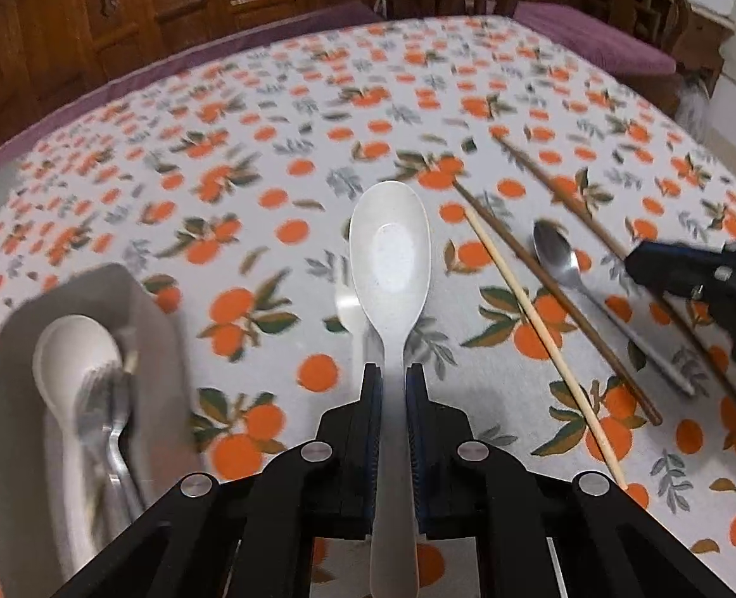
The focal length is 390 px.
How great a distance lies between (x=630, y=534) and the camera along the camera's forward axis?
0.164ft

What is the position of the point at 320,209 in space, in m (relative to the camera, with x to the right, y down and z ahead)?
(-0.033, -0.061, 0.261)

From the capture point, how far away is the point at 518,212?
0.814ft

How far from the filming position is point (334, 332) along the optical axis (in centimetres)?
20.7

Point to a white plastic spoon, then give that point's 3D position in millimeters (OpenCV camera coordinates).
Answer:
[390, 254], at (9, -17, 149)

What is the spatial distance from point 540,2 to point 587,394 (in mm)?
1476

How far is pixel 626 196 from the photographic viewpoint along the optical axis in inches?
9.93

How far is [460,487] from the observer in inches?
2.91

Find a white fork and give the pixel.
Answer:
[349,305]

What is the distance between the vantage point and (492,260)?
0.743 ft

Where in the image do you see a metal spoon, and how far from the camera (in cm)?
(560, 248), 21.4 cm

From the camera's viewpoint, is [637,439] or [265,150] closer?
[637,439]

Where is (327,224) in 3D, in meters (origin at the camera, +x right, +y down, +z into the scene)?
(-0.027, -0.049, 0.253)

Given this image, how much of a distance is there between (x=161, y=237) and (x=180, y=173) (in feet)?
0.26

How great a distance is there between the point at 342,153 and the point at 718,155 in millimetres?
1790

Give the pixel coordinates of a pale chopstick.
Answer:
(550, 343)

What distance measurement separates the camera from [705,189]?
0.26 metres

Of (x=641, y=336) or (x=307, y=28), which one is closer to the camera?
(x=641, y=336)

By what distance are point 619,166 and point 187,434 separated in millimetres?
374

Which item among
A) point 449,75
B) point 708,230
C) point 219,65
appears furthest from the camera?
point 219,65

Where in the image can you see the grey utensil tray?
[18, 419]

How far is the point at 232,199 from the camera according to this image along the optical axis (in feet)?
0.91
